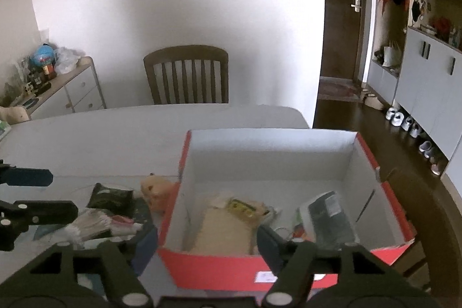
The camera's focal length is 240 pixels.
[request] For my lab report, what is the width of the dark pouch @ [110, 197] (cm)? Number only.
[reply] 4.5
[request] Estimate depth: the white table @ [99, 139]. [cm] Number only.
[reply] 58.9
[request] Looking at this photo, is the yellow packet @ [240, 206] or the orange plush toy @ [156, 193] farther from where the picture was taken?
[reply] orange plush toy
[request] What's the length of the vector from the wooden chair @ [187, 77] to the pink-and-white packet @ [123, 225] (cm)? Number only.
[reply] 109.8
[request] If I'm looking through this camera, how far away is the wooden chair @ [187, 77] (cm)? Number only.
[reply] 126.7
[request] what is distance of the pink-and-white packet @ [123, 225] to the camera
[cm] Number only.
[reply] 35.0
